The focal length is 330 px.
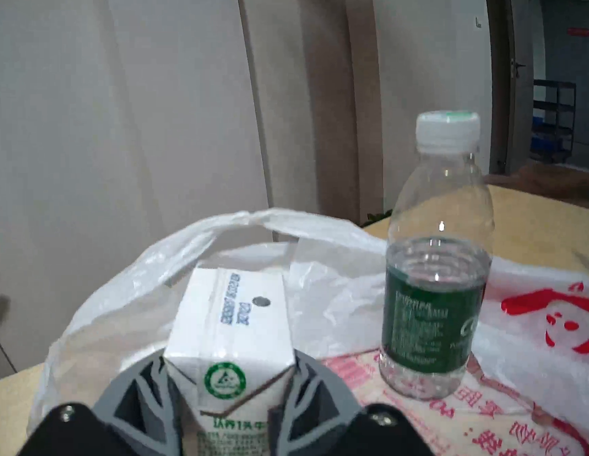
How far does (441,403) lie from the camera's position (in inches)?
8.86

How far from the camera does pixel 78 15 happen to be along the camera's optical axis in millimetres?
1034

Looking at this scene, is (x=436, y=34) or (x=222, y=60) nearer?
(x=222, y=60)

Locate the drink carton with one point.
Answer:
(224, 345)

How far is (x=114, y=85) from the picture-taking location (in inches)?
46.29

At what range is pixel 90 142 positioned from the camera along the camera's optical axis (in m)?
1.165

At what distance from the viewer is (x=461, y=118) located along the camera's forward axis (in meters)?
0.170

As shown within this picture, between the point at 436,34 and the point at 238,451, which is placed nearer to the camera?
the point at 238,451

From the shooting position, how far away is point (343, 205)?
2.144 meters

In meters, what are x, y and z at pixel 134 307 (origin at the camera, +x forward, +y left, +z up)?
(0.216, 0.112, -0.056)

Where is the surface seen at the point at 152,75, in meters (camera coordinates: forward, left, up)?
(1.098, 0.483, 0.547)

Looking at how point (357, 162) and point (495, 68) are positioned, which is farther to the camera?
point (495, 68)

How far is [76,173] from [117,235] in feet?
1.008

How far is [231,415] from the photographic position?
95 mm

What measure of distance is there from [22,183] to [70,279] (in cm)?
43.6

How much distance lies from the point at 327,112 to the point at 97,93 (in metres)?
1.188

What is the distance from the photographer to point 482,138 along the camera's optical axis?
3.152 meters

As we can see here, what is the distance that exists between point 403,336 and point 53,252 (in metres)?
1.403
